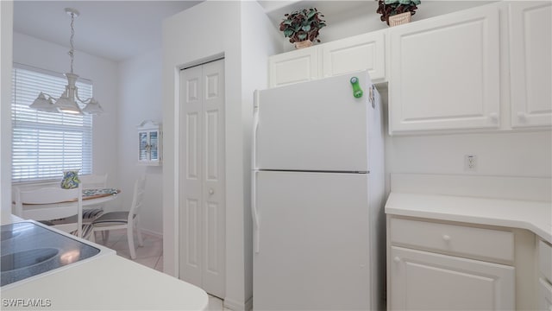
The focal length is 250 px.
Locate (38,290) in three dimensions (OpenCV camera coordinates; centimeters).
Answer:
(-54, 31, 56)

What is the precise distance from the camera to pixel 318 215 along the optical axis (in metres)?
1.46

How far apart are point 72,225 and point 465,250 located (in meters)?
3.07

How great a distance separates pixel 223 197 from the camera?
202cm

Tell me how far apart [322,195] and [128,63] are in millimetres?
4077

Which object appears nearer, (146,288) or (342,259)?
(146,288)

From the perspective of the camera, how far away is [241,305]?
6.09ft

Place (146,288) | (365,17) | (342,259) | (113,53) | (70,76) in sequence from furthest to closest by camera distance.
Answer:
1. (113,53)
2. (70,76)
3. (365,17)
4. (342,259)
5. (146,288)

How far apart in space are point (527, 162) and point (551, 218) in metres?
0.55

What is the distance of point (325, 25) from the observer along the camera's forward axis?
85.7 inches

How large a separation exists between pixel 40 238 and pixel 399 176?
2099mm

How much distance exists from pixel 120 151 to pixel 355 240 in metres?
4.11

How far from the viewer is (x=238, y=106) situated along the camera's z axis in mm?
1910

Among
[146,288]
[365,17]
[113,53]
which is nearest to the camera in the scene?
[146,288]

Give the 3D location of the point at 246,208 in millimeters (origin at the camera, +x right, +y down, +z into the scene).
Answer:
(-228, 407, 1896)

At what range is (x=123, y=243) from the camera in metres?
3.34

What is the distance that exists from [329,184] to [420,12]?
1572 millimetres

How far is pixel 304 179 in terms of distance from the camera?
1496 millimetres

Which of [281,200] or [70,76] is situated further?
[70,76]

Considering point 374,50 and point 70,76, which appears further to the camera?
point 70,76

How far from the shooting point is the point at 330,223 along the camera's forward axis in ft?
4.67

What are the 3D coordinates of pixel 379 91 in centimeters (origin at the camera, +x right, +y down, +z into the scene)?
(84, -52, 201)

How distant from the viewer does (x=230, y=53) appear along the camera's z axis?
194 centimetres
